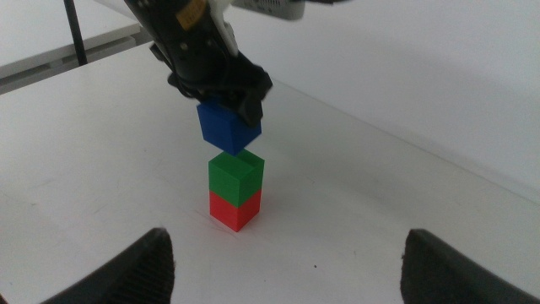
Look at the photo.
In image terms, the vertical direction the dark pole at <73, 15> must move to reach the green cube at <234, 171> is down.
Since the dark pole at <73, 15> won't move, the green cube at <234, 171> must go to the left in the image to meet it.
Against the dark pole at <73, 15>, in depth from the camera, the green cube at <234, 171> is closer.
